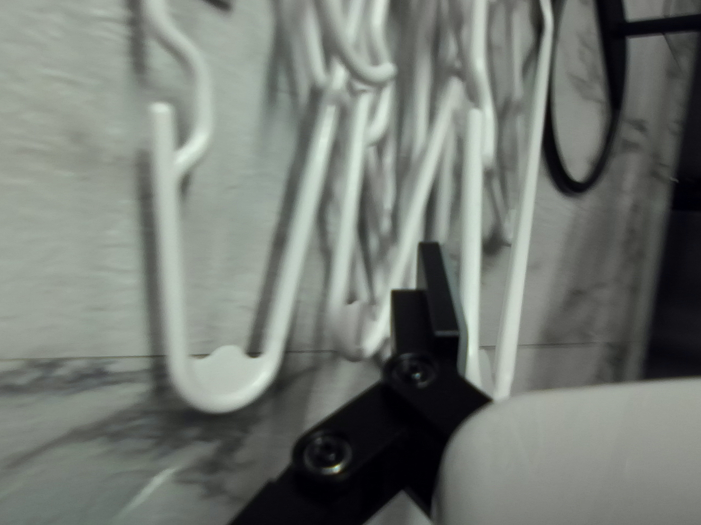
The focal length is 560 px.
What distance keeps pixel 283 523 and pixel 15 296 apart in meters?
0.082

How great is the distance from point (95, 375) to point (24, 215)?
0.147ft

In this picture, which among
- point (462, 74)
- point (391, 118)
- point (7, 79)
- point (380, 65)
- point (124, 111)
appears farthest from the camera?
point (462, 74)

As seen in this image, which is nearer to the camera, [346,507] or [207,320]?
[346,507]

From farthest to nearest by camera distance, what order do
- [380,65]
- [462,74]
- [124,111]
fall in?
[462,74], [380,65], [124,111]

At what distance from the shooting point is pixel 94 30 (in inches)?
5.01

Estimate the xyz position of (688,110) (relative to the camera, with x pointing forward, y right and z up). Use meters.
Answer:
(0.740, 0.453, 0.204)

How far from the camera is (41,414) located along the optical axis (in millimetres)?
135

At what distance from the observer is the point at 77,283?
0.445 feet

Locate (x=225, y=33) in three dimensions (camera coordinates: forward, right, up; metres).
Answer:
(0.156, -0.034, 0.063)

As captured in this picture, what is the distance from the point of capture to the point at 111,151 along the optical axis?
136 mm

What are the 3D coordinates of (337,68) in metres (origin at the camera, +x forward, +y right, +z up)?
(0.191, -0.004, 0.066)

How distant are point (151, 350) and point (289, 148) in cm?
7.6

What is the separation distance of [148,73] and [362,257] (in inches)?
4.26

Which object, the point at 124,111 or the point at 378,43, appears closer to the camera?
the point at 124,111

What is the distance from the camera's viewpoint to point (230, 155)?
0.167 meters

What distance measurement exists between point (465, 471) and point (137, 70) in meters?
0.120

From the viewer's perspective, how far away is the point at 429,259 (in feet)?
0.432

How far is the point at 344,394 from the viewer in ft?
0.778

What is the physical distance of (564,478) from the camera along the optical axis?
65 millimetres

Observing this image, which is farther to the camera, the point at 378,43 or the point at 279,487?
the point at 378,43

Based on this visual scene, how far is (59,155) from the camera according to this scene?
12.6 centimetres

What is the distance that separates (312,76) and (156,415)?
0.383 ft
